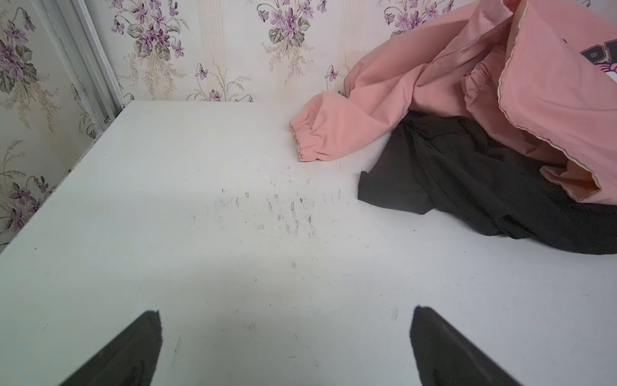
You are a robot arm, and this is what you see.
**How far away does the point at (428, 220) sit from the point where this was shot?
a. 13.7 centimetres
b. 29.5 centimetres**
b

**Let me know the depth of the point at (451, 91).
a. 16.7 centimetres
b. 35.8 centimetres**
b

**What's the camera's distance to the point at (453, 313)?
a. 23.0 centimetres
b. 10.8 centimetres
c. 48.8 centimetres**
a

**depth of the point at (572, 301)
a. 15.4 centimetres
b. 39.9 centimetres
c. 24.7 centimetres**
c

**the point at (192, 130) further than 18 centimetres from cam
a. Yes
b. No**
a

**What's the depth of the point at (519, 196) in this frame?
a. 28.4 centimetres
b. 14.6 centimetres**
a

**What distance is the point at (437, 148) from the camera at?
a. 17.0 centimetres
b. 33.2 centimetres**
b

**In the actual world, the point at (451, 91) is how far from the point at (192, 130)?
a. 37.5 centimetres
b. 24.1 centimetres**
a

